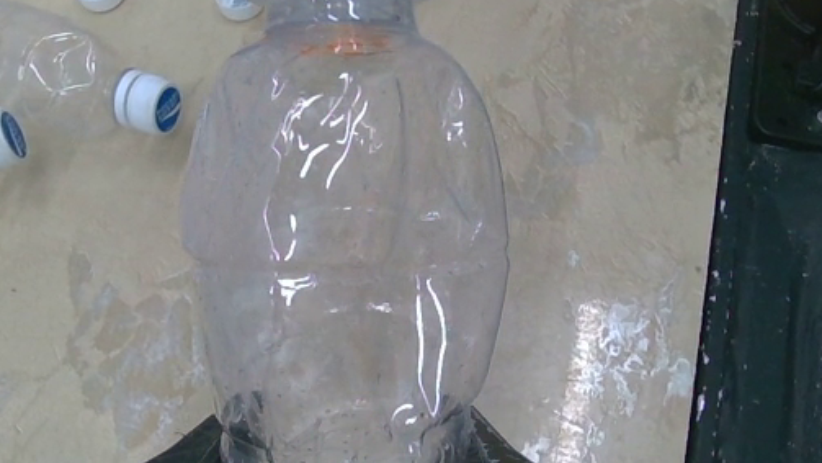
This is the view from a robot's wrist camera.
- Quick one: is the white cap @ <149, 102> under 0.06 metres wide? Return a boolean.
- true
